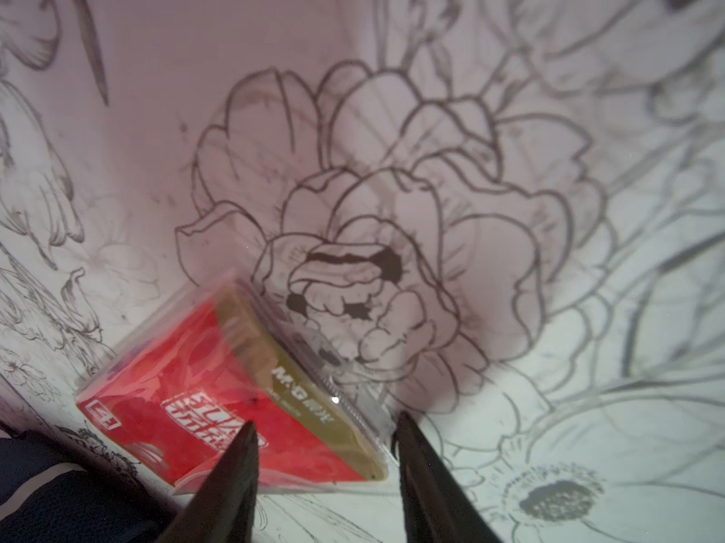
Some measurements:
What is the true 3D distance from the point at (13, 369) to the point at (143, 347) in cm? ~16.2 centimeters
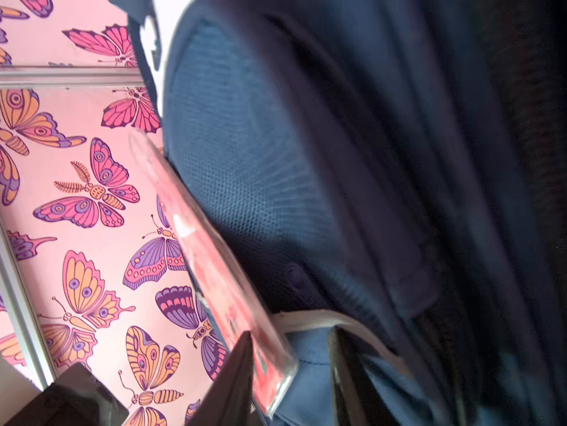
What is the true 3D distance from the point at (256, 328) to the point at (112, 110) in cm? ~75.6 centimeters
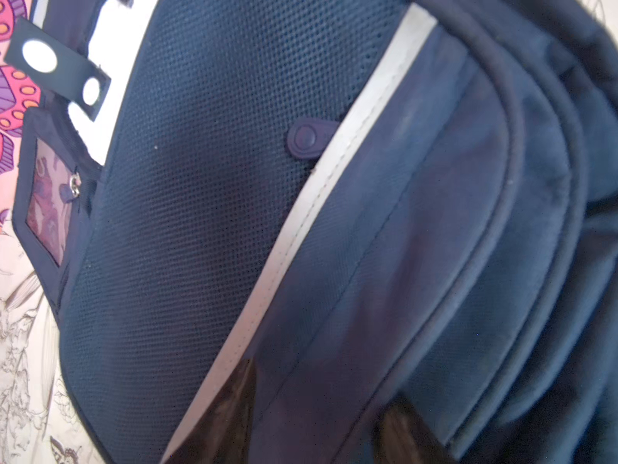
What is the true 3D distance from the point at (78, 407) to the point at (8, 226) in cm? ~38.3 centimeters
